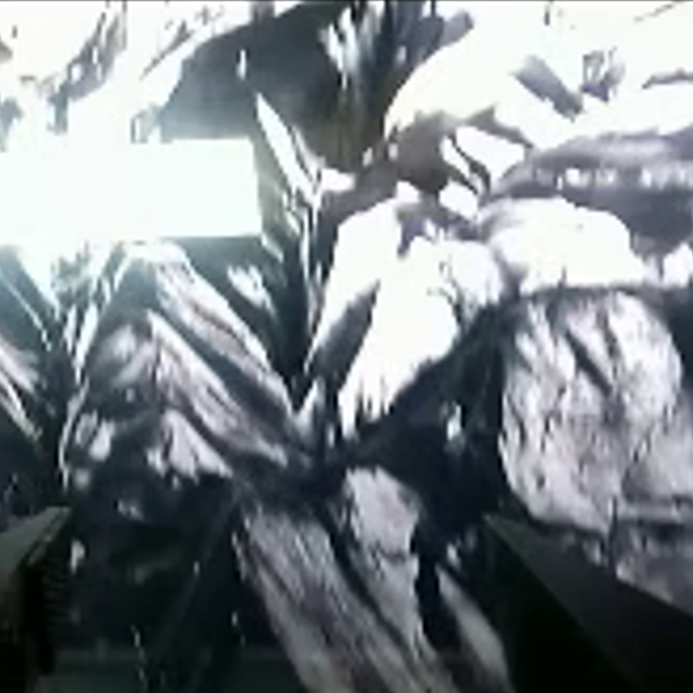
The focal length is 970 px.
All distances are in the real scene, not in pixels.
distance the point at (500, 648) to the point at (124, 610): 146 mm
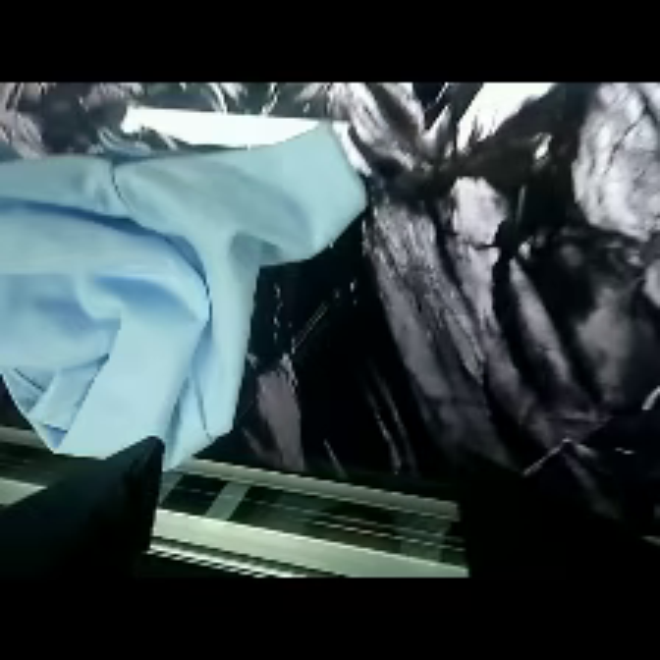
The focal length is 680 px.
distance the point at (531, 322) to the point at (122, 154): 235 mm
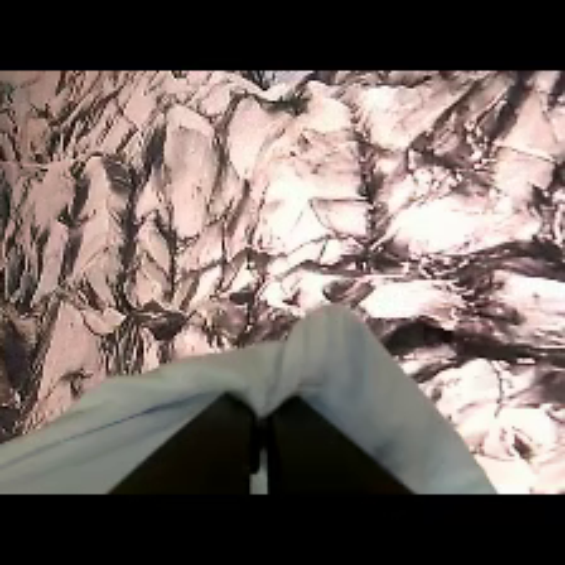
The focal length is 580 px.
distance the point at (84, 132) to the point at (203, 311): 106 mm
